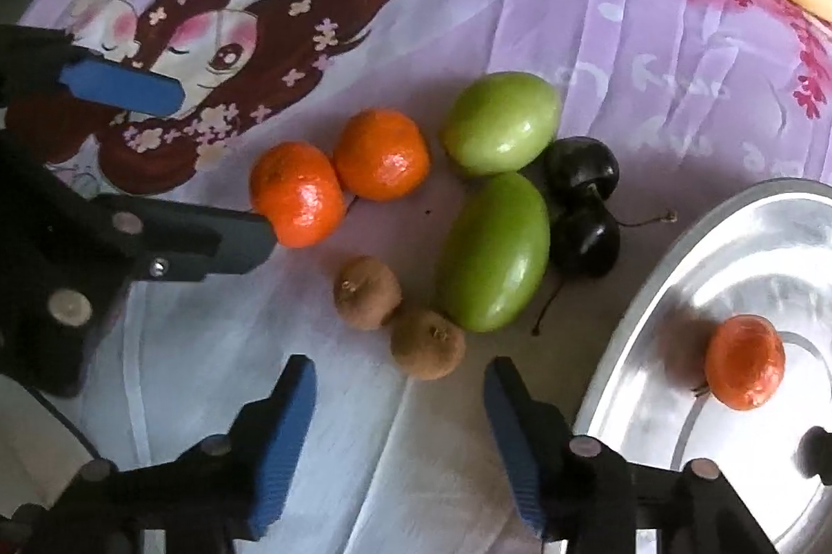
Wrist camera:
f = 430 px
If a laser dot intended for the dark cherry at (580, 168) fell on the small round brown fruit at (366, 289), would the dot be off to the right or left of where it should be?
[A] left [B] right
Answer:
A
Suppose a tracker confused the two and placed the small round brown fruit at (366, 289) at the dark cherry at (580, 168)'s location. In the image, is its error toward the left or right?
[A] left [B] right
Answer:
B
